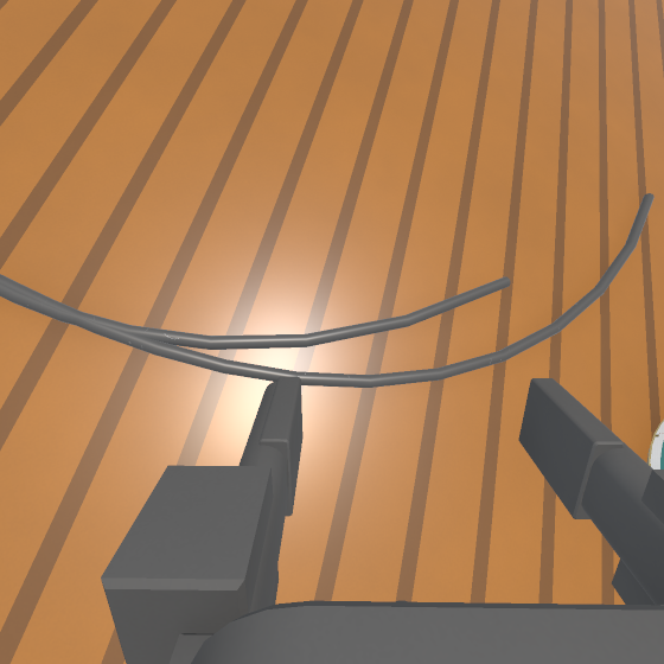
The surface at column 238, row 116 lies at a distance from the surface at column 389, row 34 of about 10.9 centimeters.
The distance between the lens and the surface at column 45, row 21 is 16.5 centimeters.
The surface at column 615, row 384 lies at a distance from the surface at column 428, row 334 of about 9.5 centimeters.
The photo places the surface at column 428, row 334 at a depth of 16.5 centimeters.
The surface at column 238, row 116 lies at roughly 17.5 centimeters from the camera.
Looking at the surface at column 615, row 384 and the surface at column 389, row 34, the camera sits closer to the surface at column 615, row 384.
Along the camera's viewing axis, the surface at column 434, row 202 is 18.8 centimeters out.
